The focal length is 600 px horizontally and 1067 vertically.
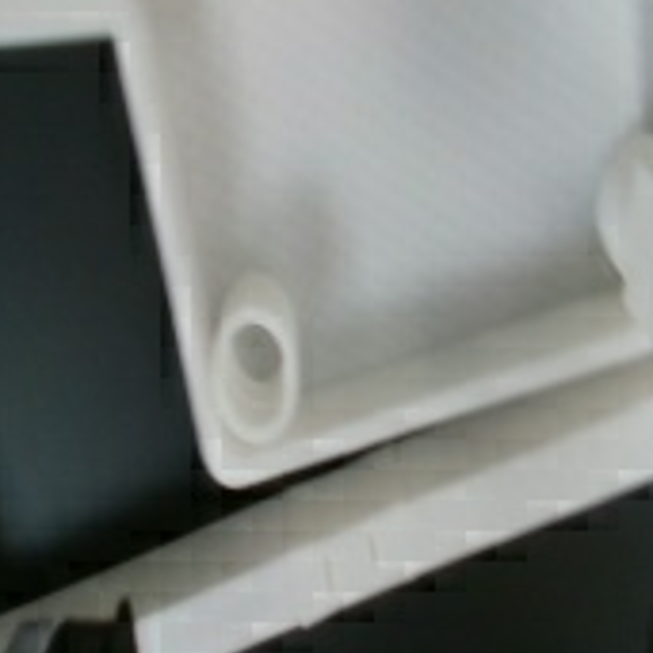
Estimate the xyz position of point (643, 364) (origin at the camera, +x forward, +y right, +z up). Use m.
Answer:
(0.245, 0.131, -0.009)

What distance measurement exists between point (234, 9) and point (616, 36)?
0.150 meters

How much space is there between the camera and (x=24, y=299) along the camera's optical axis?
0.850 feet

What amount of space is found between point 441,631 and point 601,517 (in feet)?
0.273

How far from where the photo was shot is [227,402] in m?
0.239

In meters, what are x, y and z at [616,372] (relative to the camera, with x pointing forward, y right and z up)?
(0.248, 0.121, -0.011)

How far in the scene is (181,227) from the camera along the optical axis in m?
0.237

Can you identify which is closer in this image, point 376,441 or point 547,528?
point 376,441

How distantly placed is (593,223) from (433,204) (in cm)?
6.8

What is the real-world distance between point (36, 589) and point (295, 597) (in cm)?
12.7

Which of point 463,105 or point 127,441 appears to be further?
point 127,441

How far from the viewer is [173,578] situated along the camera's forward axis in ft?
0.878

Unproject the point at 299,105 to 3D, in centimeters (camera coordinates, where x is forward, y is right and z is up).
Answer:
(24.0, -1.1, 4.9)

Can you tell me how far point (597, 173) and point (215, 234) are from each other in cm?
15.9

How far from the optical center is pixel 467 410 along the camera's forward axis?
0.250m

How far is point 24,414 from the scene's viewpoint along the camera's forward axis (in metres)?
0.270

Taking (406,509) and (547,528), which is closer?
(406,509)

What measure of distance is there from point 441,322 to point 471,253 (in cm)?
2.1

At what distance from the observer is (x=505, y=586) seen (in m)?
0.293

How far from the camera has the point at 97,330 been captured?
262 millimetres

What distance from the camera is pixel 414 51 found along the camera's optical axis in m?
0.236
